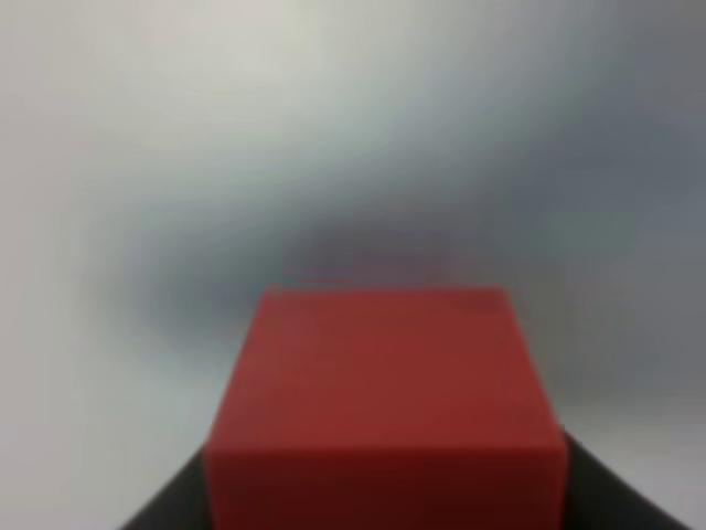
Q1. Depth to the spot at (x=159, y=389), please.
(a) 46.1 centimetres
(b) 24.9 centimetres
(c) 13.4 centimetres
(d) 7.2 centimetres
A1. c

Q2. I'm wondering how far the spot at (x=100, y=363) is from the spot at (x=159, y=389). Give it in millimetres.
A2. 12 millimetres

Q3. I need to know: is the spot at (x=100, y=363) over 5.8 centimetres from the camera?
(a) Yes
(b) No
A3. a

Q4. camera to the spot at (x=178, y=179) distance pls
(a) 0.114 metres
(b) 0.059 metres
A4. a

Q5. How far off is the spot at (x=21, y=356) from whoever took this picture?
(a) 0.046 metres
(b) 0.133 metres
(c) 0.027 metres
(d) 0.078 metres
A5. b

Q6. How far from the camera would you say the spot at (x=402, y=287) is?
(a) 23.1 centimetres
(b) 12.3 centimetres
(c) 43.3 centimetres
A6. b

